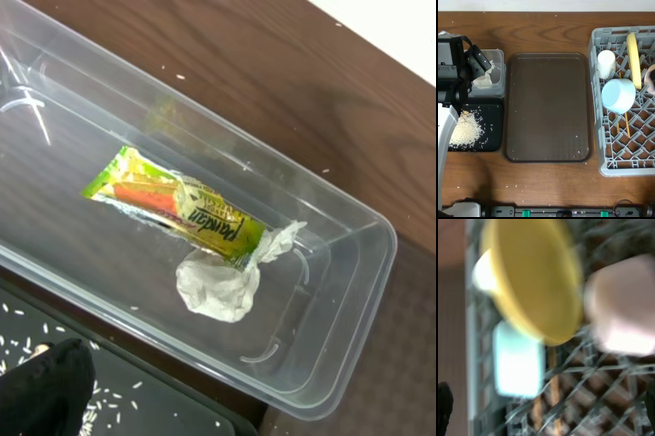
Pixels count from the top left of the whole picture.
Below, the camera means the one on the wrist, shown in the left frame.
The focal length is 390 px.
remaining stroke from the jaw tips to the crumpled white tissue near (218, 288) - 16.3 cm
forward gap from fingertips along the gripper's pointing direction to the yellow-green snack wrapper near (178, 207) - 19.9 cm
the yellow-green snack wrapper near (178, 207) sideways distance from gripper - left 6.5 cm
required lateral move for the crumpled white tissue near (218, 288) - left
